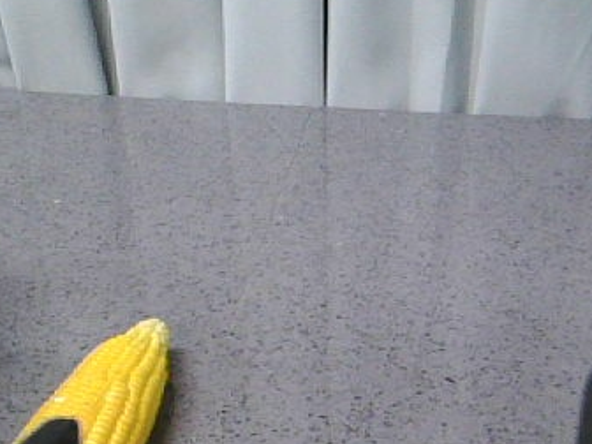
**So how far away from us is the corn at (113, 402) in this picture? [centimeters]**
37.8 cm

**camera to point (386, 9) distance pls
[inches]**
28.9 in

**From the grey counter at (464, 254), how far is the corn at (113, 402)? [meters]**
0.268 m

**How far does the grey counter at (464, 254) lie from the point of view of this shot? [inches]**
22.1 in

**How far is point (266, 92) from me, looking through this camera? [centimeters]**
78.5 cm

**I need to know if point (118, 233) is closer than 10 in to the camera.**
nope

